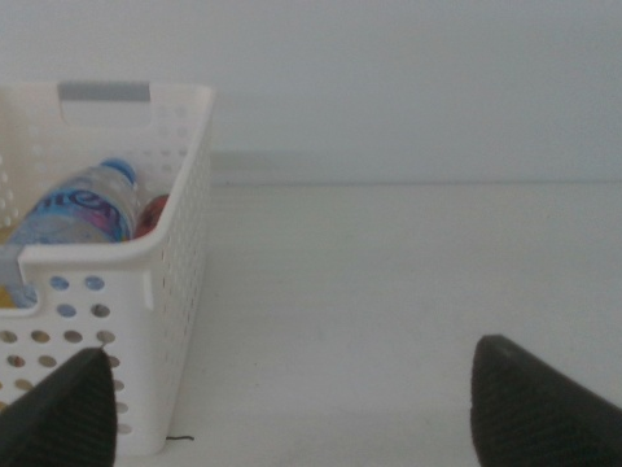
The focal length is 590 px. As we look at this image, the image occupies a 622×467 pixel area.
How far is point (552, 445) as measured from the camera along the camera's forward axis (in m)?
0.090

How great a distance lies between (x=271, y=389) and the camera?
0.370 m

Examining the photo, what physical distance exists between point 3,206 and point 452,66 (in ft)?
1.423

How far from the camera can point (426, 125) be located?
623 mm

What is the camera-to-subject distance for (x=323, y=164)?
2.087 feet

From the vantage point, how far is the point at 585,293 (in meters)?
0.474

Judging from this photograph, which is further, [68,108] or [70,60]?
[70,60]

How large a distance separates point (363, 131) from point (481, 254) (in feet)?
0.605

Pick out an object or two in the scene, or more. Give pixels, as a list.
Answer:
- can (157, 213)

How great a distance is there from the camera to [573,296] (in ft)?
1.543

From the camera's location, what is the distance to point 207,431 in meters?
0.339

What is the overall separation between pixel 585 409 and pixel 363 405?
285mm

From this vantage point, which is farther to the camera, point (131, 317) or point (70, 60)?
point (70, 60)

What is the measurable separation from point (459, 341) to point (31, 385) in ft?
0.908

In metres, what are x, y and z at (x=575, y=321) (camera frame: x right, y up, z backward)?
(0.194, -0.064, -0.443)

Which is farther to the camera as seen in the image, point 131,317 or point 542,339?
point 542,339

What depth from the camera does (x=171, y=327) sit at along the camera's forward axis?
1.039 ft

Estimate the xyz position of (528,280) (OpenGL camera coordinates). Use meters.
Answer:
(0.176, -0.039, -0.488)
